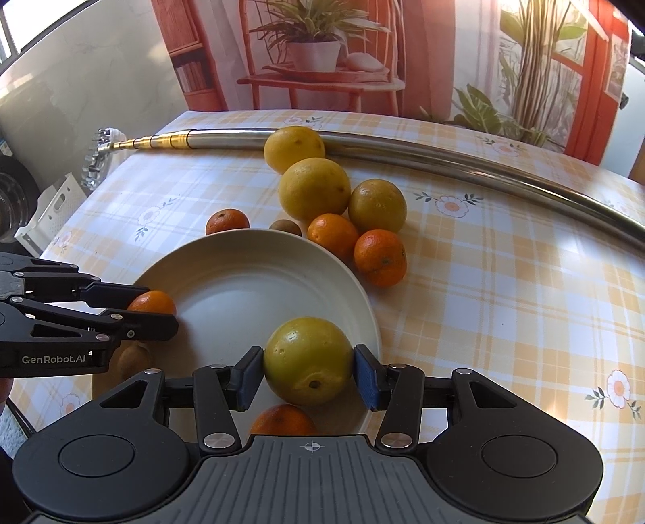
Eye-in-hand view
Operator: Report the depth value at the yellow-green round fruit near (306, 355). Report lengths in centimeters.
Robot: 12.0
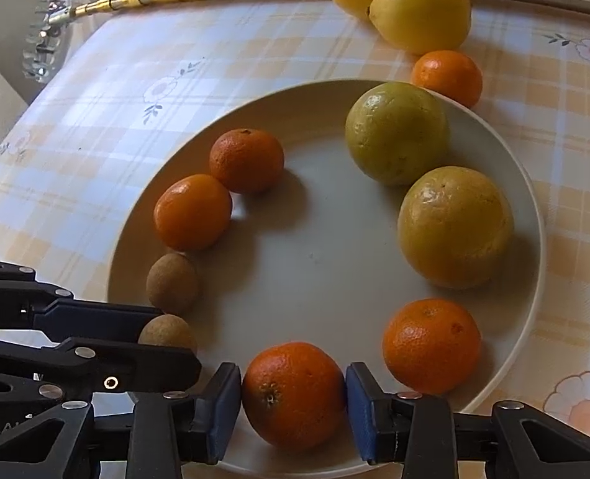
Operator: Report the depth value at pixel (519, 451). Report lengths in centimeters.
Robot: 6.7
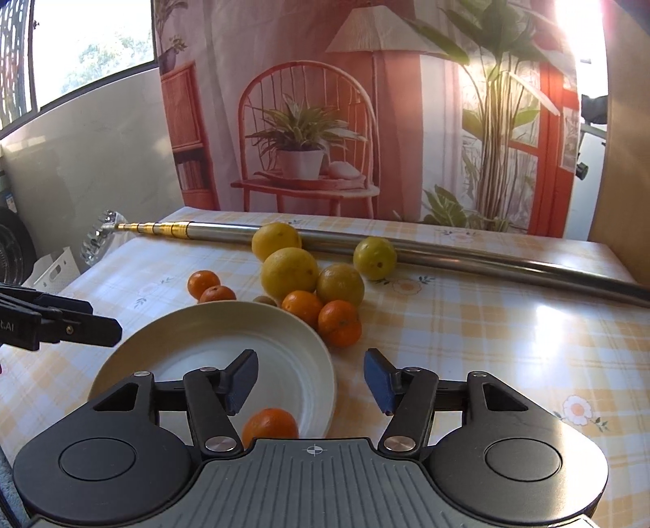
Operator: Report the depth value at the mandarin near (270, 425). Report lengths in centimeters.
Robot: 16.2
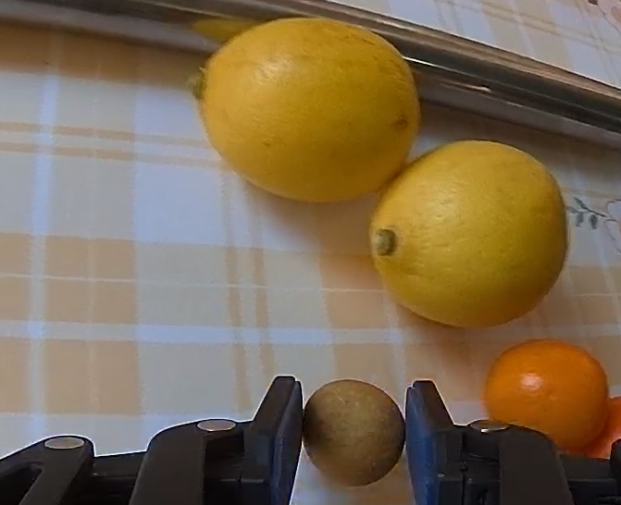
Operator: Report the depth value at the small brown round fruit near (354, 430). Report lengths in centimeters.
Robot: 13.8
